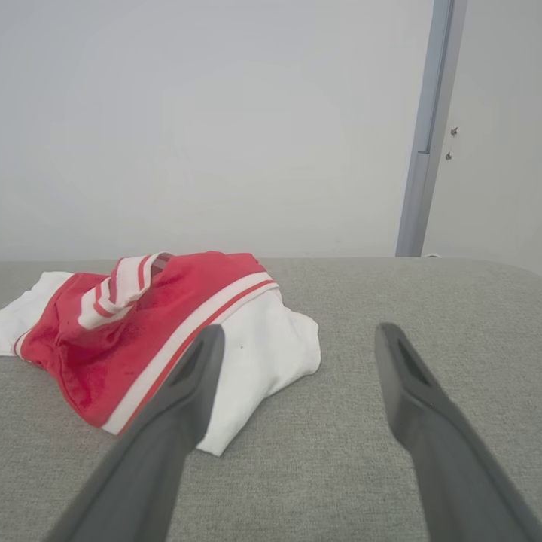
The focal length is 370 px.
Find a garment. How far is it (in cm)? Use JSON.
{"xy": [105, 328], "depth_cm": 22.8}
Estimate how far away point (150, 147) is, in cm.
55.6
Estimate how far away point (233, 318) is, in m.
0.255
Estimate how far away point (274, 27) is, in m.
0.496
